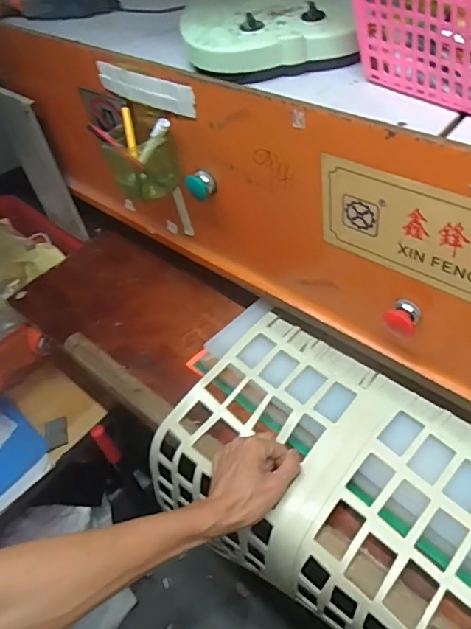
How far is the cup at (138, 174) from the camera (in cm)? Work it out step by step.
Edge pixels: (111, 174), (178, 164)
Physical span ≈ 9.5 cm
Apparent span = √((178 - 111)² + (174 - 164)²) = 68 px
Focal length ≈ 470 px
Depth = focal length × physical span / apparent span = 470 × 9.5 / 68 = 65.7 cm
